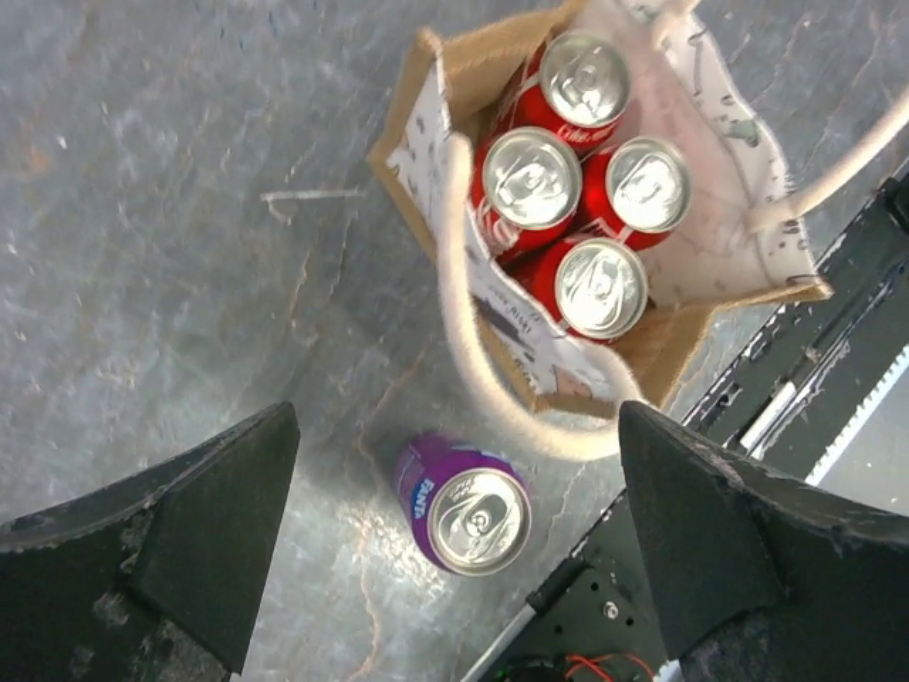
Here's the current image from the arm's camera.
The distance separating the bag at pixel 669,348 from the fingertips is 17.0 cm.
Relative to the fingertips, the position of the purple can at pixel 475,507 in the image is lower.
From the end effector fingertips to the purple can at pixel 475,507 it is 14.2 cm.
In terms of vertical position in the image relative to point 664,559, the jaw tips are further up.
